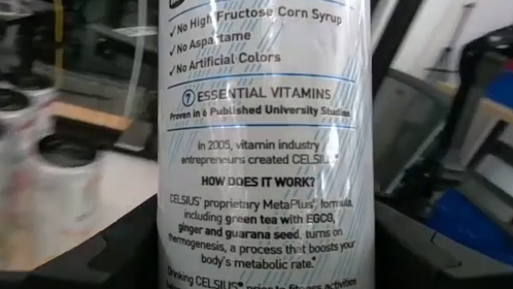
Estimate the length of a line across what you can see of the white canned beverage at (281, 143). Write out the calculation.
Real size: about 5.2 cm
Edge pixels: (158, 143), (372, 143)
Apparent size = 372 - 158 = 214 px
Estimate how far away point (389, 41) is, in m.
0.574
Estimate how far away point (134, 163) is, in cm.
65.2
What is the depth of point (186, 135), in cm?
7.5
